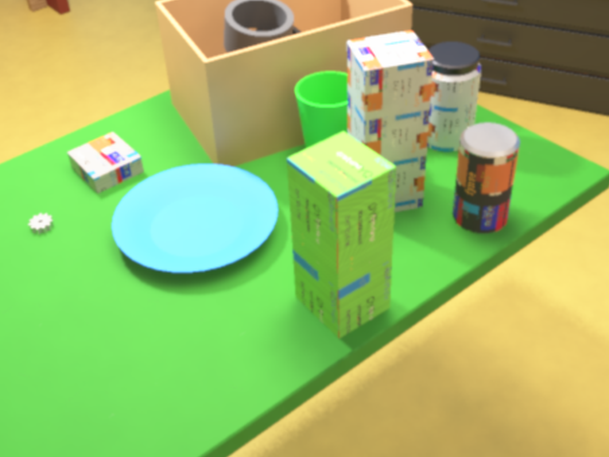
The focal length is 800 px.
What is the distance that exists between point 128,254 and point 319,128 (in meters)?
0.291

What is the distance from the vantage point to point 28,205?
3.446 feet

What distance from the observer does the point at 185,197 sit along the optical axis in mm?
1044

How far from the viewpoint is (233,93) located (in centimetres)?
102.6

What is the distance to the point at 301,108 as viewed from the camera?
102.3cm

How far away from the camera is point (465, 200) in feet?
3.115

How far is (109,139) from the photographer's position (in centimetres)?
111.3

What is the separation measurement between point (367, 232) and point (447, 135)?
34.2cm

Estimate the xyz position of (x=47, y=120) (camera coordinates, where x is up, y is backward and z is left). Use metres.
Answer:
(0.348, -2.534, 0.830)

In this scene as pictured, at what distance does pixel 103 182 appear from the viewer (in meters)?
1.059

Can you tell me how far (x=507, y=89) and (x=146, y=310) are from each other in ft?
6.102

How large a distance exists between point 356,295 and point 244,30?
42.1cm

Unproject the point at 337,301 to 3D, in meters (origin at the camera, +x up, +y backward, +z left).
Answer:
(-0.074, -0.823, -0.034)

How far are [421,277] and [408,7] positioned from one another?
1.254ft

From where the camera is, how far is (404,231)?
38.77 inches

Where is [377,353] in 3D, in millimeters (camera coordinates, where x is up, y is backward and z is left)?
(-274, -1769, -160)

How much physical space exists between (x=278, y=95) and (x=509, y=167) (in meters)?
0.324

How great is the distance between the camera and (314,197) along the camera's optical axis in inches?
30.17
